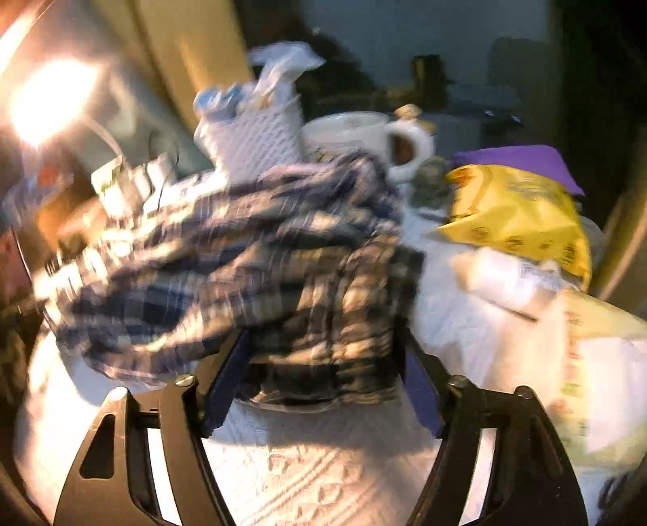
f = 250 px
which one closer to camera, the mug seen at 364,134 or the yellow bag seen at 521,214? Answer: yellow bag
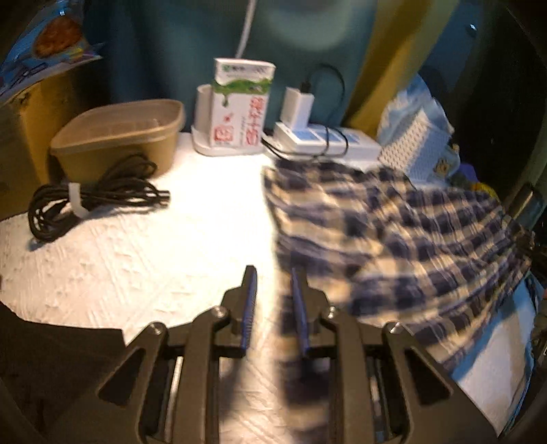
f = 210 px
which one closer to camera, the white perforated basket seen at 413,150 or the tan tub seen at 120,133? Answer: tan tub
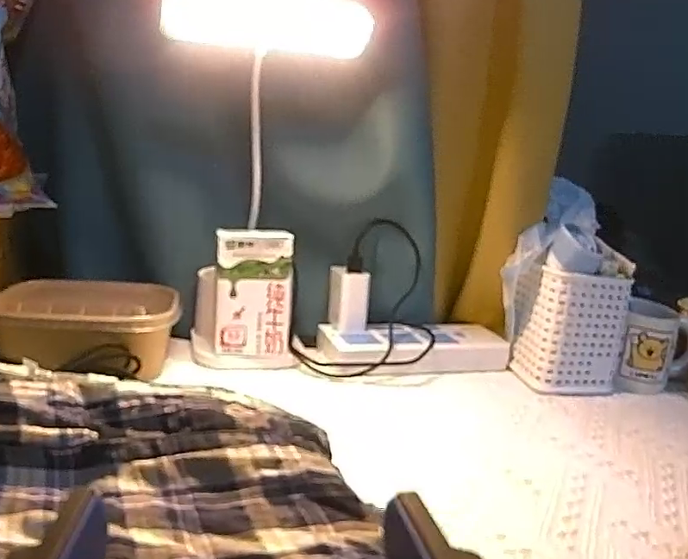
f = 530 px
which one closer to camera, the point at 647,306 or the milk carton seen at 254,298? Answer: milk carton seen at 254,298
